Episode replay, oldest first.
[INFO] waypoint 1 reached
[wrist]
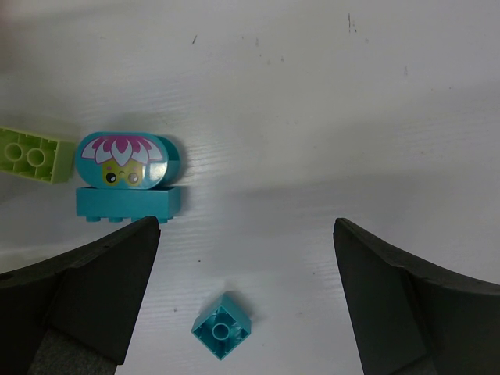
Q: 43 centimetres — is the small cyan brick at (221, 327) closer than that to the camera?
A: Yes.
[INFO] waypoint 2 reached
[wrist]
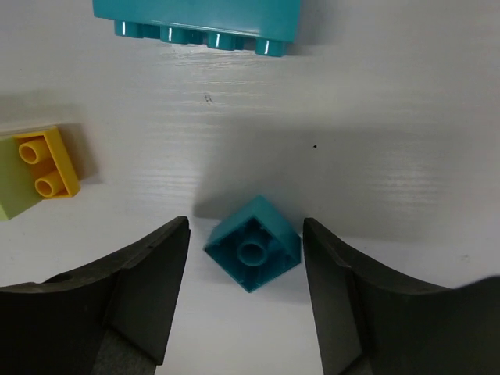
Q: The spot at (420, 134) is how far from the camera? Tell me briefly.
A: Approximately 12.5 centimetres.
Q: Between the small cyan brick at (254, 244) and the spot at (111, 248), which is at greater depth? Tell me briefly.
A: It's the spot at (111, 248).
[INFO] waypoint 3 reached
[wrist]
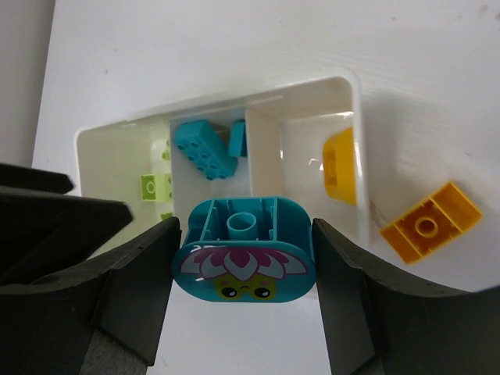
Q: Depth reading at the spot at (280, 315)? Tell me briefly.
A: That's 31.5 centimetres.
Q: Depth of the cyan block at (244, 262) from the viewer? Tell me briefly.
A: It's 12.1 centimetres away.
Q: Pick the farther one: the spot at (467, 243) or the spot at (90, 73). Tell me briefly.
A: Farther: the spot at (90, 73)
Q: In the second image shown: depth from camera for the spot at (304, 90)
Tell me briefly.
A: It's 12.5 centimetres away.
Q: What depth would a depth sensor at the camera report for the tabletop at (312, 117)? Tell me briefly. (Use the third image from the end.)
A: It's about 23.1 centimetres away.
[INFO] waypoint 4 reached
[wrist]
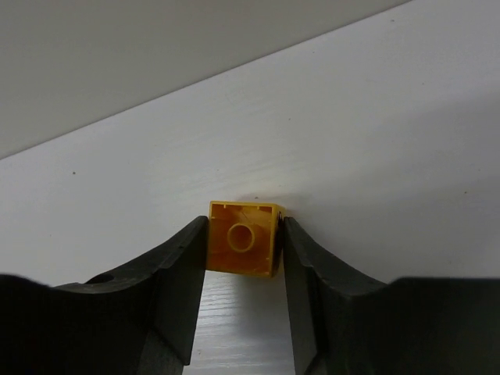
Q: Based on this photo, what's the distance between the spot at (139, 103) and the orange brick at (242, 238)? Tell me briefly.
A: Roughly 10.9 centimetres.
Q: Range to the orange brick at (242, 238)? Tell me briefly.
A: About 13.3 centimetres.
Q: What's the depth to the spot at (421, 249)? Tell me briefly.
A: Somewhere near 12.9 centimetres.
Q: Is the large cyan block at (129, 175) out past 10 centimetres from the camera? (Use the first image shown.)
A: Yes.
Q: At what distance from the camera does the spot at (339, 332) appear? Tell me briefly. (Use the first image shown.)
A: Estimated at 24.5 centimetres.
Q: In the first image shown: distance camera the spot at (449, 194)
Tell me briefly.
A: It's 23.6 centimetres away.
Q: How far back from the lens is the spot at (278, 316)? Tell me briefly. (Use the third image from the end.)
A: The spot at (278, 316) sits about 17.8 centimetres away.
